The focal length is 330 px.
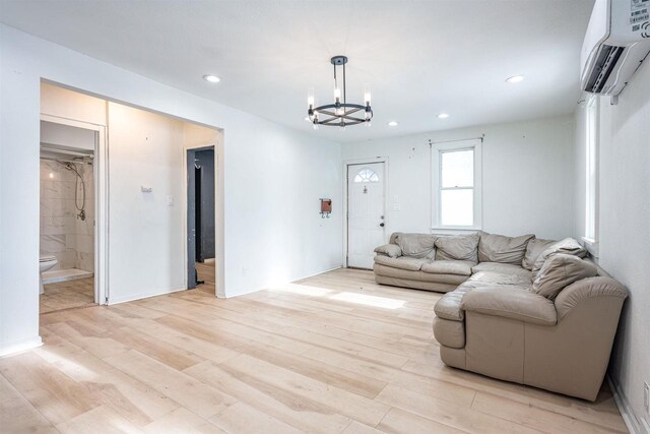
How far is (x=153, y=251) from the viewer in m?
4.58

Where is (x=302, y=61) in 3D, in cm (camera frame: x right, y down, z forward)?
(-21, -144, 305)

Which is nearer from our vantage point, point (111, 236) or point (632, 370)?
point (632, 370)

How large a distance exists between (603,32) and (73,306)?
5351 millimetres

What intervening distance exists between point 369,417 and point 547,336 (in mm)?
1244

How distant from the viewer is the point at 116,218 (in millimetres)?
4195

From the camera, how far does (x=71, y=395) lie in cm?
208

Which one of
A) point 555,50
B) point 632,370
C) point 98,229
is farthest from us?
point 98,229

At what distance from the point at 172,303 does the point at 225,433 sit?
2.83 m

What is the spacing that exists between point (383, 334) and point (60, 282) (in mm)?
5318

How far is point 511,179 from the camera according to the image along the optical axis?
17.0 feet

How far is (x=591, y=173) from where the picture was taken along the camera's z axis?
11.4ft

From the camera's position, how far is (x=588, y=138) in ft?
11.7

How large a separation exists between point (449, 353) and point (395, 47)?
2486 mm

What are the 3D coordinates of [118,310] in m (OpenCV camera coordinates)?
(-2.41, 1.09, 3.85)

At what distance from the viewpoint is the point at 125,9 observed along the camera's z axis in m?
2.30

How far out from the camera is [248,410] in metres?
1.94

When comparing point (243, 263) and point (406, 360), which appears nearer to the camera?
point (406, 360)

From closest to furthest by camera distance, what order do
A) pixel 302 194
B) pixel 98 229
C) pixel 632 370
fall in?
pixel 632 370
pixel 98 229
pixel 302 194

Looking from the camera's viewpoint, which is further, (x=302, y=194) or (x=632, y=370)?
(x=302, y=194)

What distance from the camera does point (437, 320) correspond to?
2484mm

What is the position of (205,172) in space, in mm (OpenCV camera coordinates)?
(-2724, -1020, 7539)

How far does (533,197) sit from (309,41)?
4198 millimetres
